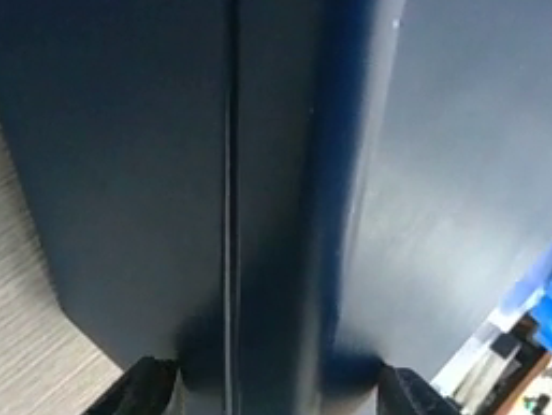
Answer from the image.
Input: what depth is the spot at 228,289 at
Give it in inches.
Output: 4.3 inches
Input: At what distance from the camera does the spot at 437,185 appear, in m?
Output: 0.106 metres
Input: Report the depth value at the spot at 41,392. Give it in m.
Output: 0.204 metres
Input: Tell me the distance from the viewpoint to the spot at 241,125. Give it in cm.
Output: 8.6 centimetres
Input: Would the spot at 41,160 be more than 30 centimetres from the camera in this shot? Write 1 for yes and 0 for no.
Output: 0
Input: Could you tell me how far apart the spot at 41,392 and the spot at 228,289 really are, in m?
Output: 0.113 metres
